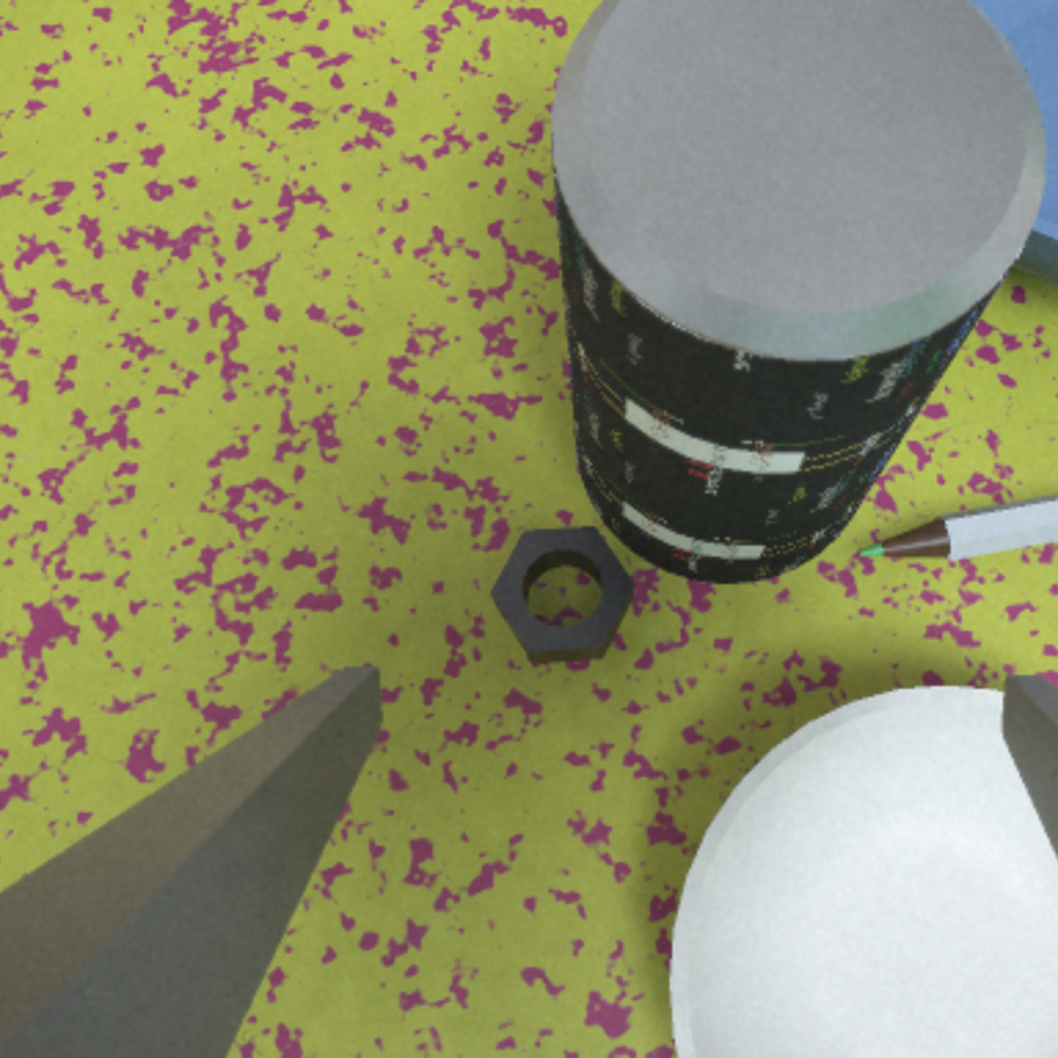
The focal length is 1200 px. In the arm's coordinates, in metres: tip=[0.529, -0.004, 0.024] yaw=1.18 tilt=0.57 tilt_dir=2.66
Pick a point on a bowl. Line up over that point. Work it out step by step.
Bowl: pixel (888, 902)
Going straight down, the gripper lands at: (664, 766)
Gap right in the image ≈ 0.046 m
Gap up in the image ≈ -0.027 m
Image right, in the arm's axes = (cos(yaw), sin(yaw)) = (cos(1.18), sin(1.18)) = (0.381, 0.925)
Image up, in the arm's axes = (-sin(yaw), cos(yaw)) = (-0.925, 0.381)
Move = gap right · image right + gap up · image up = 0.046 · (0.381, 0.925) + (-0.027) · (-0.925, 0.381) = (0.043, 0.032) m
Target = tip + move = (0.529, -0.004) + (0.043, 0.032) = (0.572, 0.028) m
Distance to move = √(0.043² + 0.032²) = 0.054 m
Lined up to begin with (within 0.02 m)? 0.054 ≥ 0.02, so no
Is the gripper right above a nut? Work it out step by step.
Nut: pixel (563, 555)
Going straight down, the gripper lands at: (664, 766)
Gap right in the image ≈ -0.022 m
Gap up in the image ≈ 0.042 m
Image right, in the arm's axes = (cos(yaw), sin(yaw)) = (cos(1.18), sin(1.18)) = (0.381, 0.925)
Image up, in the arm's axes = (-sin(yaw), cos(yaw)) = (-0.925, 0.381)
Move = gap right · image right + gap up · image up = -0.022 · (0.381, 0.925) + 0.042 · (-0.925, 0.381) = (-0.047, -0.004) m
Target = tip + move = (0.529, -0.004) + (-0.047, -0.004) = (0.482, -0.008) m
Distance to move = √((-0.047)² + (-0.004)²) = 0.047 m
Lined up (within 0.02 m)? 0.047 ≥ 0.02, so no
